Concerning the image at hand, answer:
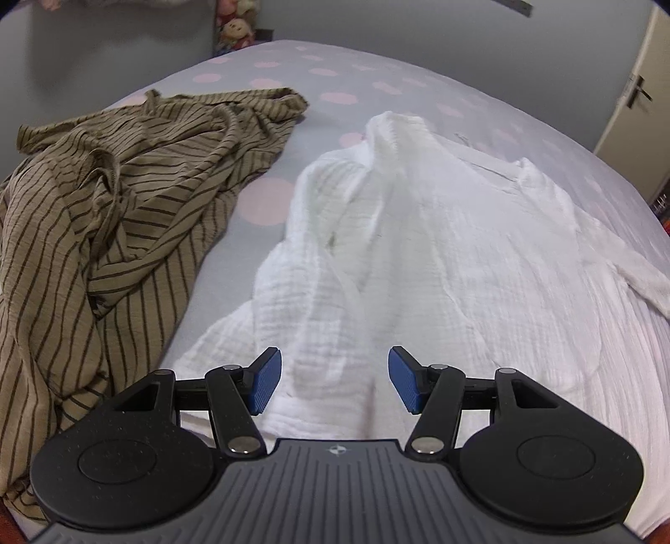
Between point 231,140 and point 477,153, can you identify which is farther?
point 477,153

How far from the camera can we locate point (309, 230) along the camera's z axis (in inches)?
8.06

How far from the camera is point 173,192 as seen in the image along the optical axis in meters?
0.210

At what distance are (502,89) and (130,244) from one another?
6.424 ft

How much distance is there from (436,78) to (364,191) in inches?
33.07

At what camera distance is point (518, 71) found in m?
1.247

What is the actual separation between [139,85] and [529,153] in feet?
5.238

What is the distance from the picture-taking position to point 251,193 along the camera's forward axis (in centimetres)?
29.0

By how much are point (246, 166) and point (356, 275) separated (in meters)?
0.161

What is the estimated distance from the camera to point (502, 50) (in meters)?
1.200

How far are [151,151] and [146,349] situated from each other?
194mm

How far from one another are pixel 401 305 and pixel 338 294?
6.4 cm

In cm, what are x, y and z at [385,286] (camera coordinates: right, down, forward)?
(4.1, 0.4, 24.0)

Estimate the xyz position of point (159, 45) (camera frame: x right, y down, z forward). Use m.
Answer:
(-0.855, -1.168, 1.036)

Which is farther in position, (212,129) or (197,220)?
(212,129)

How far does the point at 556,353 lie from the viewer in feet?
0.753

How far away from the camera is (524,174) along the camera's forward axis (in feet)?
1.418

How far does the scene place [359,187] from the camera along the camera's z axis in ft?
0.885

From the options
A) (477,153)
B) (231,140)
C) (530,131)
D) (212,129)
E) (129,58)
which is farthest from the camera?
(129,58)

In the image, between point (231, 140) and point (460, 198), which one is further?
point (460, 198)

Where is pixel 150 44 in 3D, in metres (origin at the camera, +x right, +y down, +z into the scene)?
(-0.867, -1.131, 0.972)

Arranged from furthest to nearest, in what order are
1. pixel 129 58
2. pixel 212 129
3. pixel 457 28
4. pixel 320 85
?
pixel 457 28 > pixel 129 58 > pixel 320 85 > pixel 212 129

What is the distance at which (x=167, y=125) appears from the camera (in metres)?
0.284
